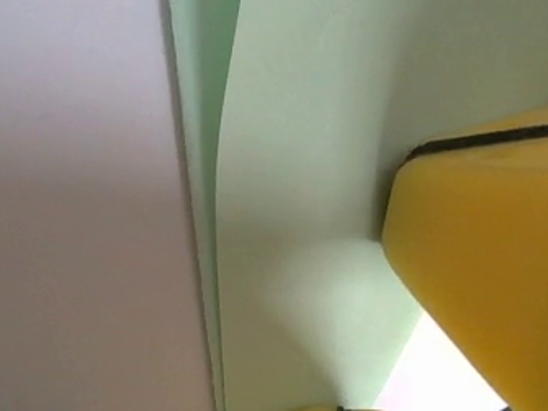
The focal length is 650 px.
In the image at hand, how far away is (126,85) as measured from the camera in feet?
0.227

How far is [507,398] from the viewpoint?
0.242 ft

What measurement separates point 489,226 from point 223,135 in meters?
0.033

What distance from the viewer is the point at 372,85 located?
3.43 inches

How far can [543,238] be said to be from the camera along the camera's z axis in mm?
67

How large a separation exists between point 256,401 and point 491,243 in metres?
0.038

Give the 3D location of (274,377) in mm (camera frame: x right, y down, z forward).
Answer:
(0, 23, 88)

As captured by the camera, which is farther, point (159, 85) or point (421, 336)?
point (421, 336)

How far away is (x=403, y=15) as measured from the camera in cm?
8.8

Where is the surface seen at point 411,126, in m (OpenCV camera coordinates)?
(0.020, -0.011, 0.092)

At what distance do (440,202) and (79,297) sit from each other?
0.144ft

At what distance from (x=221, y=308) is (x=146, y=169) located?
2.0cm

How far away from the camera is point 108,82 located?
2.68 inches

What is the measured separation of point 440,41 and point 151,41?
4.4 cm

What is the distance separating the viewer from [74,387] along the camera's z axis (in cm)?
7.2

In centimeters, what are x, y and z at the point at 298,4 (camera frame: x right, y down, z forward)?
(0.3, -2.4, 7.9)

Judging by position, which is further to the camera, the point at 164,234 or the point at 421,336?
the point at 421,336

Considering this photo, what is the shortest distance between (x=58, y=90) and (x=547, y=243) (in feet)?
0.173

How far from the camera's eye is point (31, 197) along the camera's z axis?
2.60 inches

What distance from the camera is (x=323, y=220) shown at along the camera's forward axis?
0.087 metres
